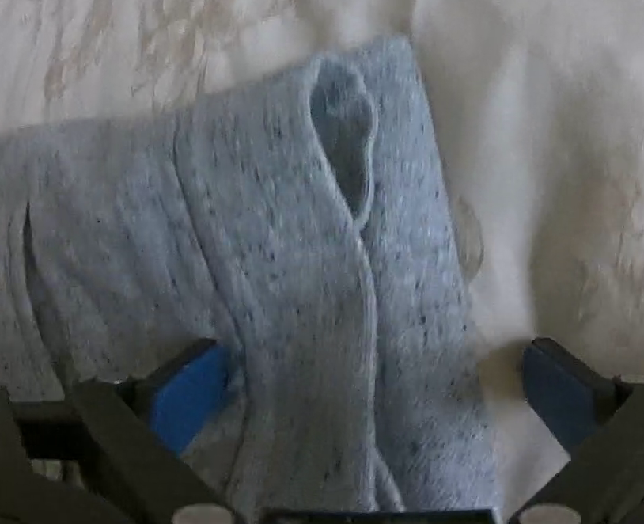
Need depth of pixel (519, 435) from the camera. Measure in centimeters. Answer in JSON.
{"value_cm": 13.9}
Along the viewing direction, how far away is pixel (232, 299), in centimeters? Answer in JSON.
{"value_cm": 15.9}
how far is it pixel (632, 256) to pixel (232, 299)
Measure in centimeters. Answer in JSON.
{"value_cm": 10.6}
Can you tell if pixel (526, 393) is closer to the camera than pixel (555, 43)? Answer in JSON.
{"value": true}
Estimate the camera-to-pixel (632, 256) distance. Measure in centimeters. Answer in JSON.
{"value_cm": 13.6}
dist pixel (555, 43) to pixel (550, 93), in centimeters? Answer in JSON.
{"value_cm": 1.7}
